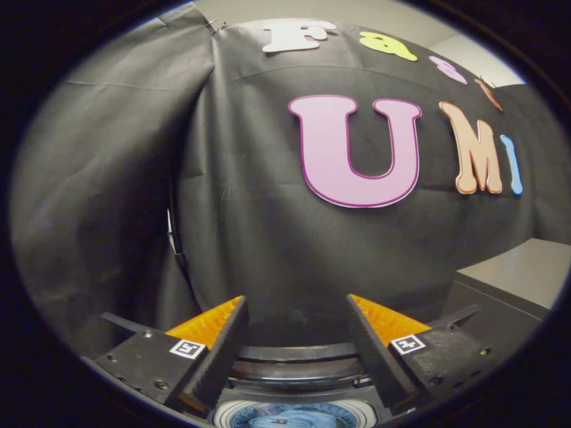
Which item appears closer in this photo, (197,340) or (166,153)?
(197,340)

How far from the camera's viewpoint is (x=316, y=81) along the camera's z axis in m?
0.33

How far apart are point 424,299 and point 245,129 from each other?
1.996 feet

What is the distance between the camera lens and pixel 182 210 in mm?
338

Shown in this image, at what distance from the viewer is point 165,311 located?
0.27m

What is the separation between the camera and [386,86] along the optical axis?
317mm

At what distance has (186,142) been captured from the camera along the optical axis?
1.076 feet

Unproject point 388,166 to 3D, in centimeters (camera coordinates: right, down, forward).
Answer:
(19.9, -11.1, 33.6)

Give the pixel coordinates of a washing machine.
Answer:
(294, 372)

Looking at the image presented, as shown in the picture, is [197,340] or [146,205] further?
[146,205]

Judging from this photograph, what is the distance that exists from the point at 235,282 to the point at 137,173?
300mm

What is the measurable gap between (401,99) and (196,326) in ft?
1.80

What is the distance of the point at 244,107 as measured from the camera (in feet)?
1.16

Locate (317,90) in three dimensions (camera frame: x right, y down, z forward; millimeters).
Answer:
(62, -306, 336)

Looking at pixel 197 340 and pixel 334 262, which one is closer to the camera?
pixel 197 340

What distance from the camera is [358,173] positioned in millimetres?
343

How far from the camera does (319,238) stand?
360 mm

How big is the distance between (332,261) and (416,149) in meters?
0.32
